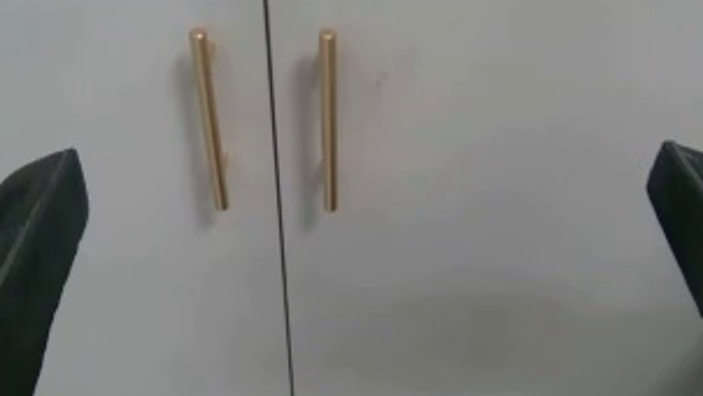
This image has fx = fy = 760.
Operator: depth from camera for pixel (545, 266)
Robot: 24.9 inches
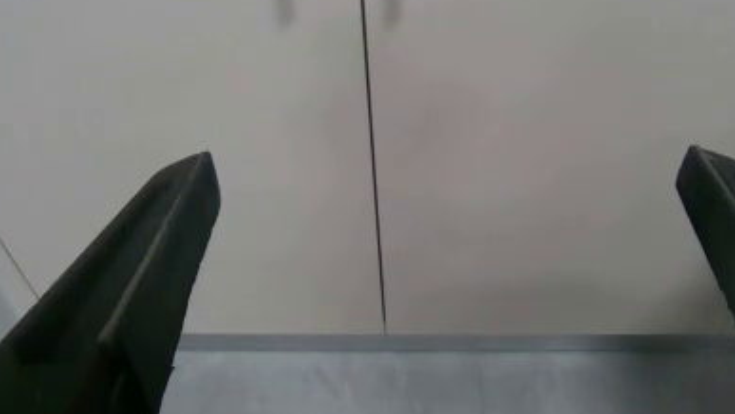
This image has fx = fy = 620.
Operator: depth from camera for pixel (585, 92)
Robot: 19.5 inches
